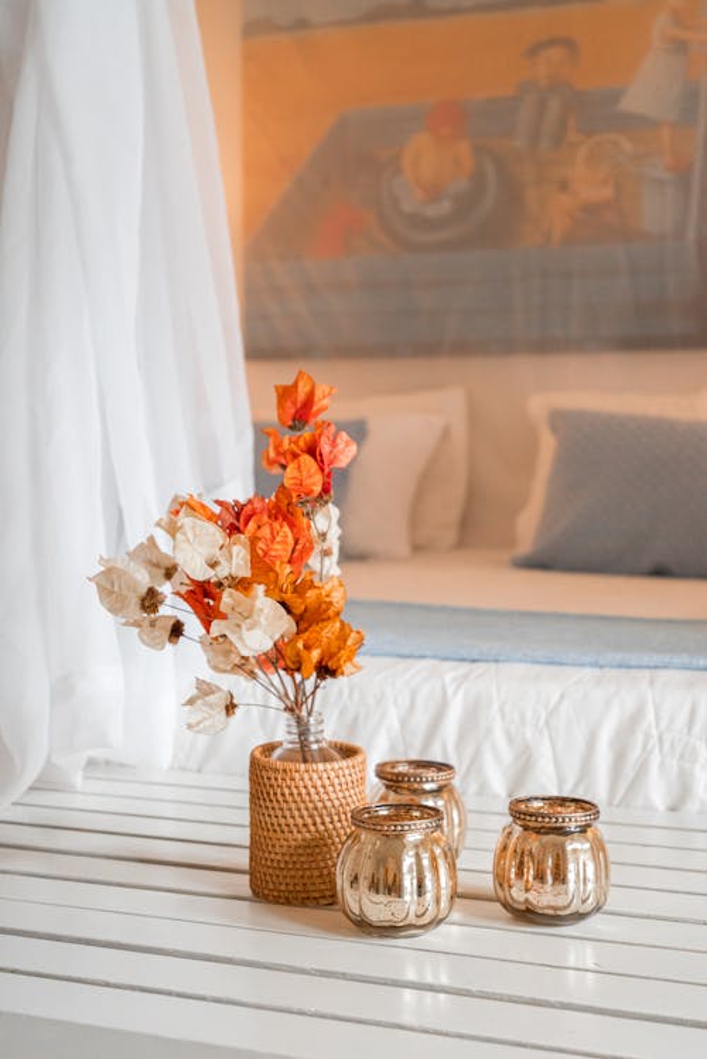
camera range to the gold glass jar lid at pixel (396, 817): 1.38m
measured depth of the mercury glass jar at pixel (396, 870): 1.35m
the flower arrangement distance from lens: 1.39m
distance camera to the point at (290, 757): 1.45m
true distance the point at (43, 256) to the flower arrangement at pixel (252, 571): 0.44m
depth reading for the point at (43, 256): 1.69m
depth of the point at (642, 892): 1.46m
